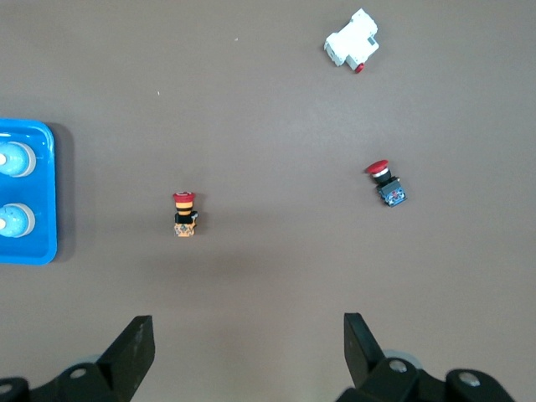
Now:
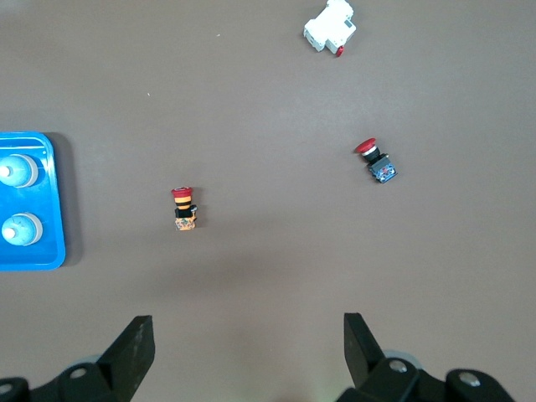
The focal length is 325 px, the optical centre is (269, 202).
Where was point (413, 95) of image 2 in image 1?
[430, 119]
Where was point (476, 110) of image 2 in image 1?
[492, 141]
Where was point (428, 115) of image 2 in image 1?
[443, 142]
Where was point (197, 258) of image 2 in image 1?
[193, 265]
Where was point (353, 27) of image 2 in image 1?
[375, 45]
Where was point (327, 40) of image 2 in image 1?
[348, 56]
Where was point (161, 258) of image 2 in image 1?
[155, 262]
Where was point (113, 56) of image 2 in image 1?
[125, 50]
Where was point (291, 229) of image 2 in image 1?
[292, 245]
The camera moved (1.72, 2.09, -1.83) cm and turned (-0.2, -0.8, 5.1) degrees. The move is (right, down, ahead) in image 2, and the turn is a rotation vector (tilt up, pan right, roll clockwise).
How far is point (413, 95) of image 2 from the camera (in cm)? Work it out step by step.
Same point in image 1: (430, 119)
Lens distortion: small
Without the rotation = (430, 119) rotated by (0.2, 0.8, -5.1) degrees = (428, 103)
Disparity in x = 428 - 413 = 15 px
Pixels from centre = 428 - 269 = 159 px
Depth = (focal length * move right - pixels from centre * move ahead) / disparity = (325 * 1.72 - 159 * (-1.83)) / 15 = (559 - (-290.97)) / 15 = 849.97 / 15 = 56.7 cm
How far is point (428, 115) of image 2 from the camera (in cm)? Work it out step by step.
Same point in image 1: (443, 142)
Lens distortion: small
Without the rotation = (443, 142) rotated by (0.2, 0.8, -5.1) degrees = (443, 125)
Disparity in x = 443 - 428 = 15 px
Pixels from centre = 443 - 269 = 174 px
Depth = (focal length * move right - pixels from centre * move ahead) / disparity = (325 * 1.72 - 174 * (-1.83)) / 15 = (559 - (-318.42)) / 15 = 877.42 / 15 = 58.5 cm
